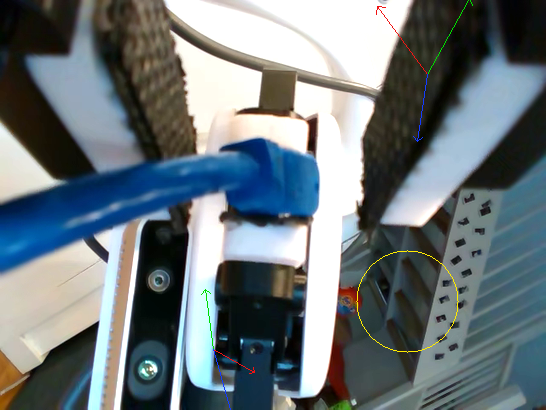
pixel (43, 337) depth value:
1.9 metres
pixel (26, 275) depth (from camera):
1.8 metres
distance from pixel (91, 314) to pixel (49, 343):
0.2 metres
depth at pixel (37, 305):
1.8 metres
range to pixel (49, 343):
1.9 metres
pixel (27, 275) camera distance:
1.8 metres
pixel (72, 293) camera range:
1.8 metres
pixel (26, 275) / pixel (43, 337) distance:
0.3 metres
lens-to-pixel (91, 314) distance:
1.8 metres
